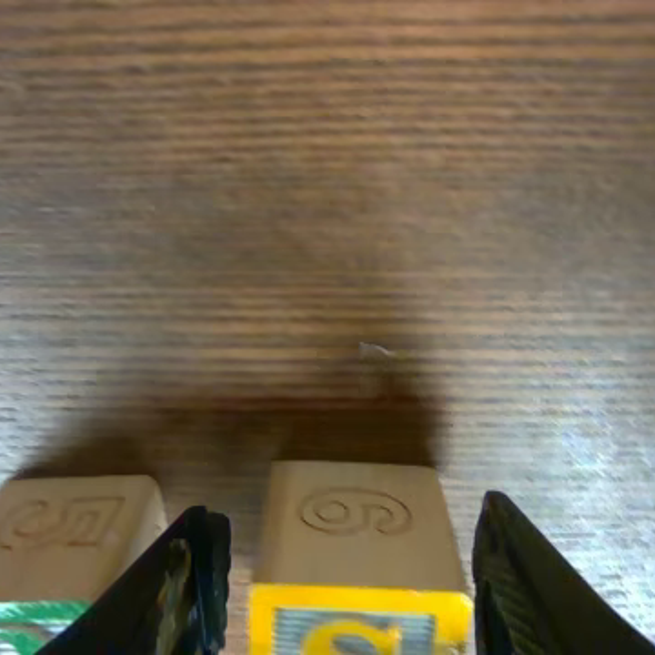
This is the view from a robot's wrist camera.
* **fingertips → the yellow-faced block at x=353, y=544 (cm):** 1.5
